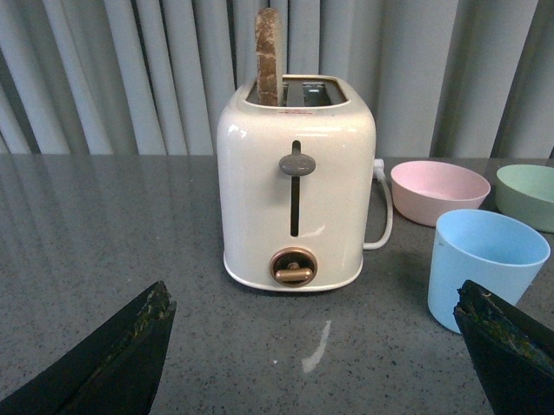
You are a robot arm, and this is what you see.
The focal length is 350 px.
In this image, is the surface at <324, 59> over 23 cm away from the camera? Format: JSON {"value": true}
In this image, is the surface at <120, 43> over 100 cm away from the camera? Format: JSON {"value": false}
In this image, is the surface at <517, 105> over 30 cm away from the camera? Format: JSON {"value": true}
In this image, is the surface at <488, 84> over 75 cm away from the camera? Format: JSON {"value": false}
